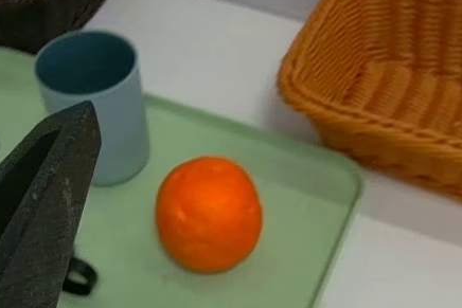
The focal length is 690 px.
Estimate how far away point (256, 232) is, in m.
0.464
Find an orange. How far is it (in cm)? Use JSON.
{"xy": [206, 194], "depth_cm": 44.4}
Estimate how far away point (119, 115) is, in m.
0.475
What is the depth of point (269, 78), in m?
0.631
